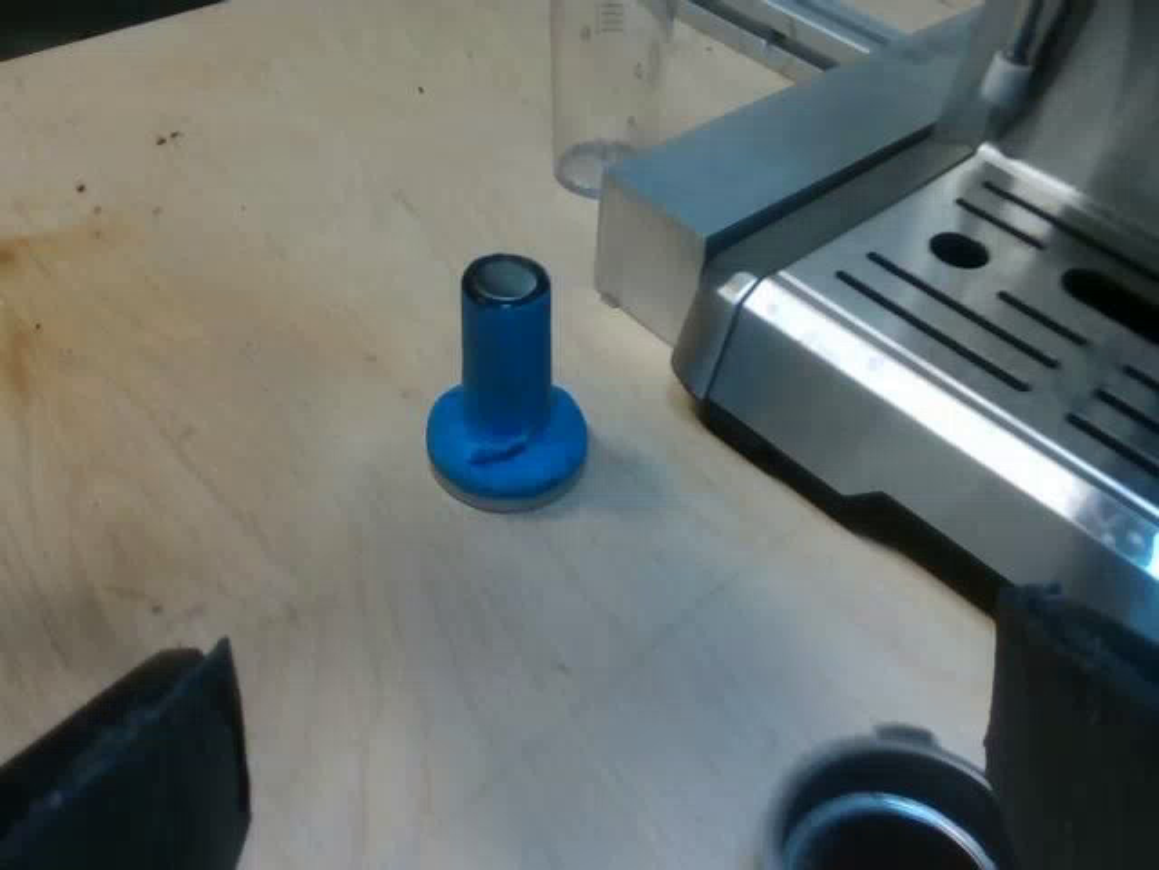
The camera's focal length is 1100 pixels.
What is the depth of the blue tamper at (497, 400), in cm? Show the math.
Actual span: about 7.4 cm
Opposite edges: (464, 270), (524, 507)
Span in pixels = sqrt((524 - 464)^2 + (507 - 270)^2) = 244 px
Distance = focal length * actual span / span in pixels = 1100 * 7.4 / 244 = 33.4 cm
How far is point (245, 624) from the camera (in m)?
0.303
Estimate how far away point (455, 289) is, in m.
0.411
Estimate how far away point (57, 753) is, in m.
0.080
